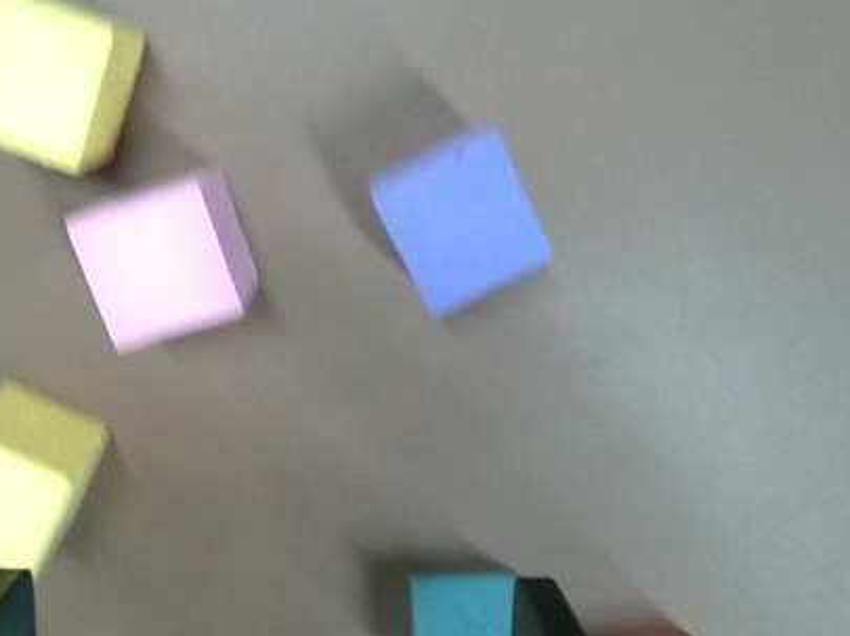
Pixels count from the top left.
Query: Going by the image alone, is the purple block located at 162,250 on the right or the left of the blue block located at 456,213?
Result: left
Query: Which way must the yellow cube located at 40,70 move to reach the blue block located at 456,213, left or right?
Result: right
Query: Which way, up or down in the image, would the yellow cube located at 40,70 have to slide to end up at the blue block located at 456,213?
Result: down
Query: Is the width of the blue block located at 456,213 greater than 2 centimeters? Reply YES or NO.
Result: YES
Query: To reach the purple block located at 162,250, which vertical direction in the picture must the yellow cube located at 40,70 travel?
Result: down
